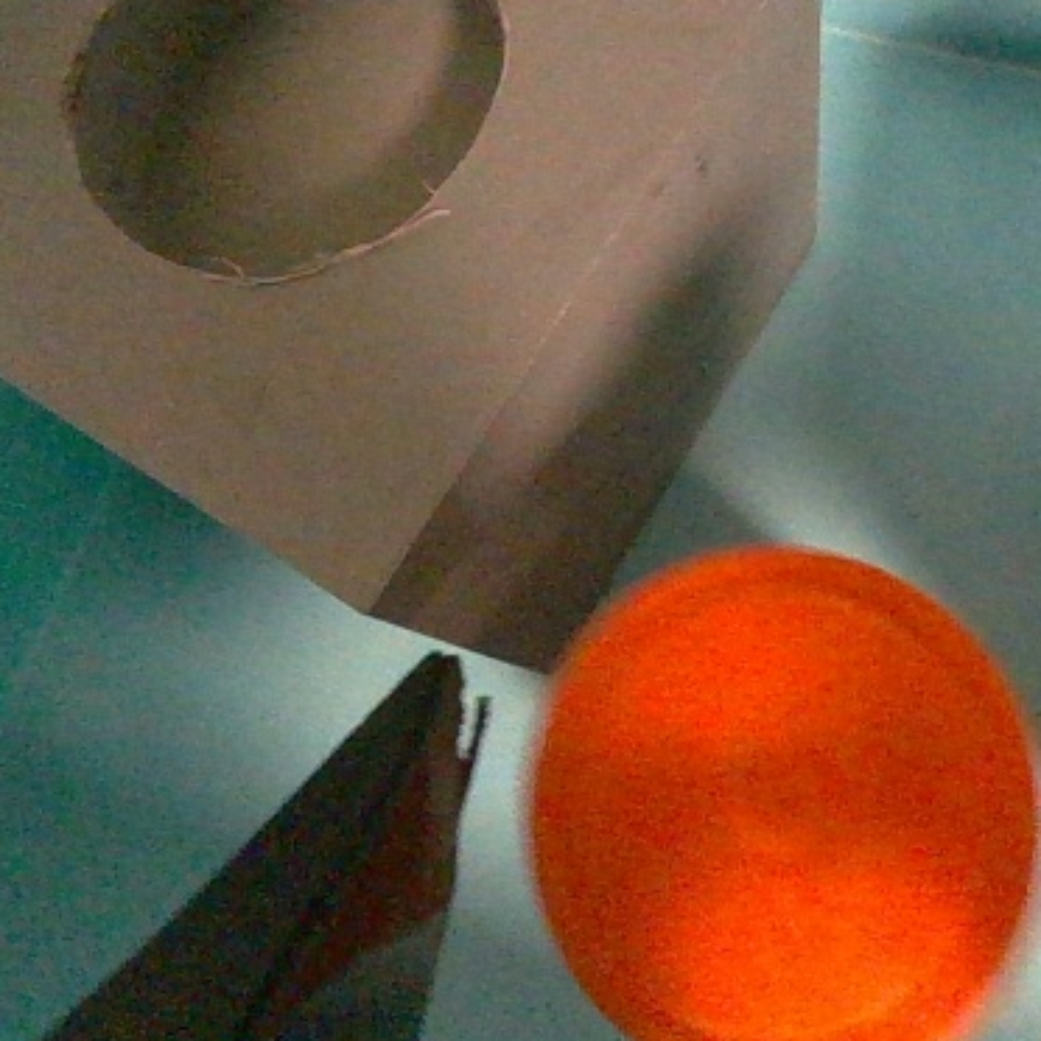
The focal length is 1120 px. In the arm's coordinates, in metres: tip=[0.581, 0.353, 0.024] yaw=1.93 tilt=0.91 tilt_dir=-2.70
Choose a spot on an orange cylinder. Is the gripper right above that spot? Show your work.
Orange cylinder: at (776, 804)
Spot straight below the gripper: (747, 667)
Offset right in the image ≈ 0.002 m
Offset up in the image ≈ -0.011 m
Image right, in the arm's axes = (cos(yaw), sin(yaw)) = (cos(1.93), sin(1.93)) = (-0.352, 0.936)
Image up, in the arm's axes = (-sin(yaw), cos(yaw)) = (-0.936, -0.352)
Move = offset right × image right + offset up × image up = 0.002 × (-0.352, 0.936) + (-0.011) × (-0.936, -0.352) = (0.010, 0.006) m
Goal = tip + move = (0.581, 0.353) + (0.010, 0.006) = (0.591, 0.359) m
Distance to move = √(0.010² + 0.006²) = 0.012 m
Lined up (within 0.02 m)? 0.012 < 0.02, so yes
